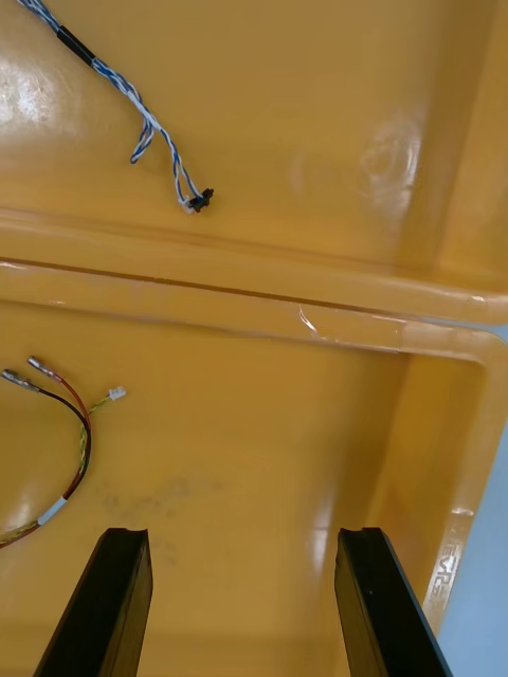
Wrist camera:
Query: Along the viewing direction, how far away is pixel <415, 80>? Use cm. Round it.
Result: About 22 cm from the camera.
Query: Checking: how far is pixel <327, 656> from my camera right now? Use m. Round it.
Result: 0.30 m from the camera.
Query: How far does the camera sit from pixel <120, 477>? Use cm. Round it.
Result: Depth: 26 cm.
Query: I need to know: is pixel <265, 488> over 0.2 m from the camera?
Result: Yes.
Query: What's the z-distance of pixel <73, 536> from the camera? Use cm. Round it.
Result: It's 26 cm away.
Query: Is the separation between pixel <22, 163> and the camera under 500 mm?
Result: Yes.
